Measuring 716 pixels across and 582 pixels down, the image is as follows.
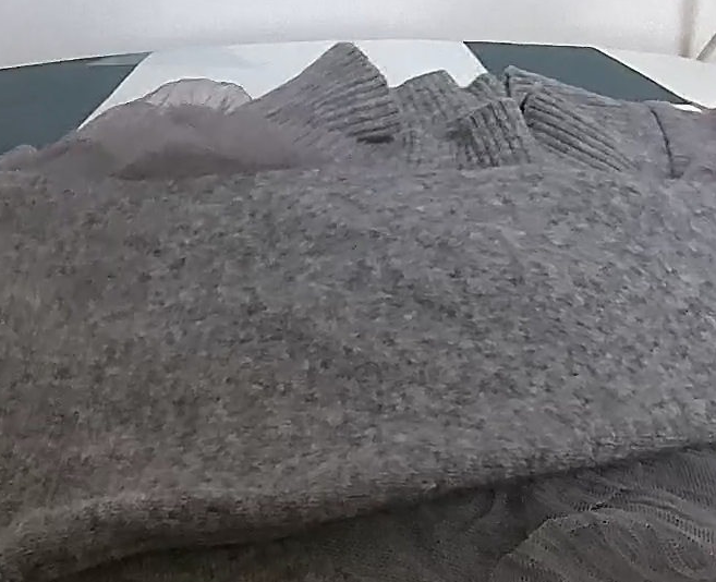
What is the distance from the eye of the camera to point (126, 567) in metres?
0.148

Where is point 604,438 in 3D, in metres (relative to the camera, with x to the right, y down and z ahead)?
(0.055, 0.031, 0.170)

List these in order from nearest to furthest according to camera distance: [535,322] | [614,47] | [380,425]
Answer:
[380,425] → [535,322] → [614,47]

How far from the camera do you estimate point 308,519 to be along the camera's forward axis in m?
0.153

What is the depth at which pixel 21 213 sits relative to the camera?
218 mm

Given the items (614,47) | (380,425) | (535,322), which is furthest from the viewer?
(614,47)

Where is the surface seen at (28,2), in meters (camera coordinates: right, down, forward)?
(-0.148, -0.140, 0.343)

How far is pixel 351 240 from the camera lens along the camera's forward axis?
0.219m

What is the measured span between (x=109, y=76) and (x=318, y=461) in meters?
0.244

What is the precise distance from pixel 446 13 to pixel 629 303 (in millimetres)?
247

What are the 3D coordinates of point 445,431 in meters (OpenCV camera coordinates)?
(0.019, 0.029, 0.170)

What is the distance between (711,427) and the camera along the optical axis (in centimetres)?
18.1

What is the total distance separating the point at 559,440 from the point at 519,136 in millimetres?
139

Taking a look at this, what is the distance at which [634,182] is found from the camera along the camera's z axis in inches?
10.16

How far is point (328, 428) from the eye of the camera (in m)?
0.170

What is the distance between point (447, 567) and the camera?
155 mm

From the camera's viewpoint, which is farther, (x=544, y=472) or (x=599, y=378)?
(x=599, y=378)

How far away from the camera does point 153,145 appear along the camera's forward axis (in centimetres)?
24.8

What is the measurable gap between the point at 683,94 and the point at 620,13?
7.0 centimetres

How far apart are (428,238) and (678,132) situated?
0.163 metres

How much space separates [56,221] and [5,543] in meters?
0.106

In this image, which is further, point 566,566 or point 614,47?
point 614,47
